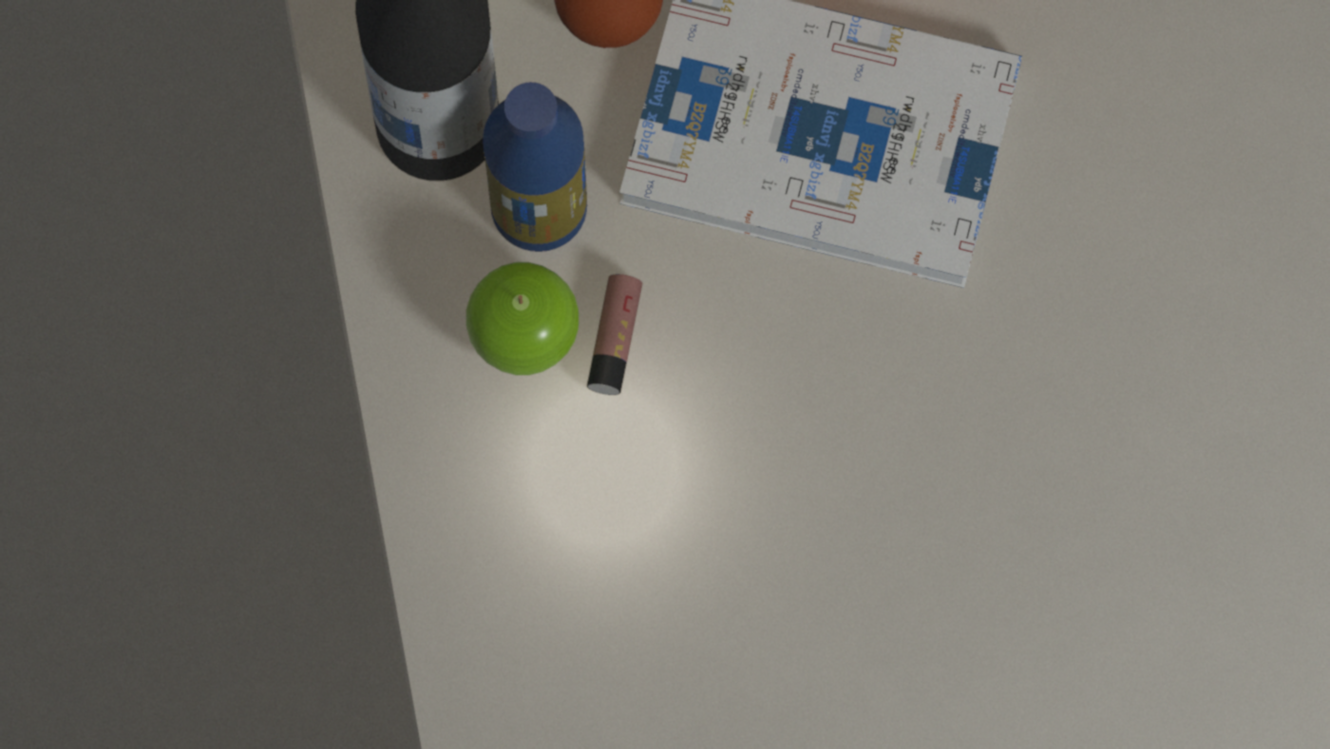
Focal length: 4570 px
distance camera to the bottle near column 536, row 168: 2.6 metres
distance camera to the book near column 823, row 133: 2.7 metres
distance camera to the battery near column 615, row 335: 2.7 metres
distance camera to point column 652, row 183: 2.7 metres
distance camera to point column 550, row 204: 2.7 metres
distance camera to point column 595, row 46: 2.8 metres
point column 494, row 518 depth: 2.7 metres
